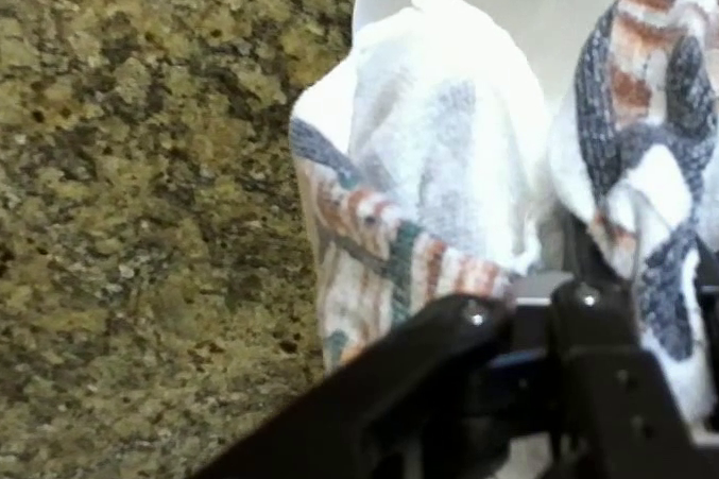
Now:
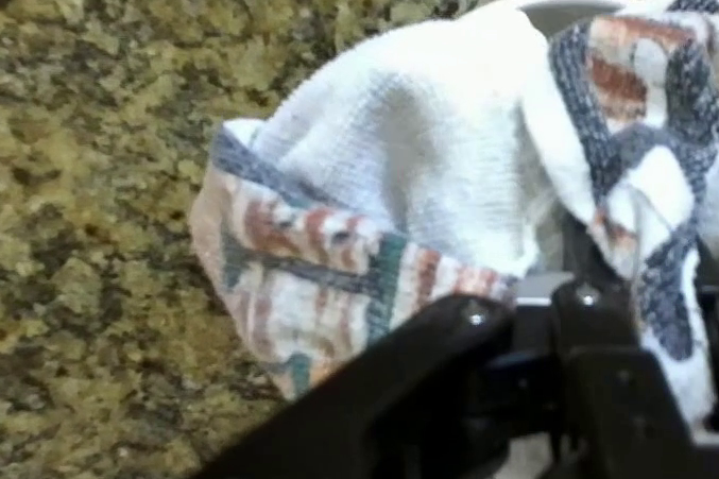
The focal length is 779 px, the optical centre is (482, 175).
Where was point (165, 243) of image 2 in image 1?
[203, 54]
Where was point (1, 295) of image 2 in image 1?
[72, 81]
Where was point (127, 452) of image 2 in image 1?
[147, 224]
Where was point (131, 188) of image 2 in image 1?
[185, 7]
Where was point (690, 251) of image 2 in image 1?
moved
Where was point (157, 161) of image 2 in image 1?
out of view
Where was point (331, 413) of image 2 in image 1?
on the gripper
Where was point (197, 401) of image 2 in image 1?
[207, 187]
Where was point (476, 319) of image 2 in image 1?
on the gripper
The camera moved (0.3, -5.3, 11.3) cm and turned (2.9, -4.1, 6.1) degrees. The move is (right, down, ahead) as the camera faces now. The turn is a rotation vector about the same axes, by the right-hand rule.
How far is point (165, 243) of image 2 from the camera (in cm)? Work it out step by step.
Same point in image 1: (203, 54)
Lens distortion: small
Without the rotation = (203, 54) rotated by (-2.9, 4.1, -6.1) degrees = (257, 123)
Shift in y = 123 - 243 = -120 px
Pixels from centre = 123 - 175 = -52 px
Depth = (focal length * move down - pixels from centre * move ahead) / shift = (779 * (-5.3) - (-52) * 11.3) / (-120) = (-4128.7 - (-587.6)) / (-120) = -3541.1 / (-120) = 29.5 cm
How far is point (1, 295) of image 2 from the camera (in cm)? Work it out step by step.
Same point in image 1: (72, 81)
Lens distortion: small
Without the rotation = (72, 81) rotated by (-2.9, 4.1, -6.1) degrees = (137, 163)
Shift in x = 137 - 1 = 136 px
Pixels from centre = 137 - 482 = -345 px
Depth = (focal length * move right - pixels from centre * move ahead) / shift = (779 * 0.3 - (-345) * 11.3) / 136 = (233.7 - (-3898.5)) / 136 = 4132.2 / 136 = 30.4 cm
